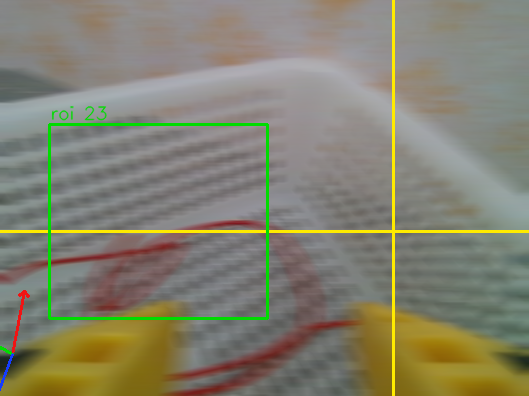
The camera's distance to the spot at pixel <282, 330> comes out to 19.7 centimeters.
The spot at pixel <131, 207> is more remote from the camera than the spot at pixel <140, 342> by 15.1 centimeters.
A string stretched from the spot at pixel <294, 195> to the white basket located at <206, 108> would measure 10.4 centimeters.
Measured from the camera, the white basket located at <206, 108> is 20.6 centimeters away.
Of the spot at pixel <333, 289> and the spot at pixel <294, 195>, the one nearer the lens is the spot at pixel <333, 289>.
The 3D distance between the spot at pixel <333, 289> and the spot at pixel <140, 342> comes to 17.2 centimeters.
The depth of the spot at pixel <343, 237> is 23.4 centimeters.
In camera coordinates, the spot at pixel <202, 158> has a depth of 22.3 centimeters.
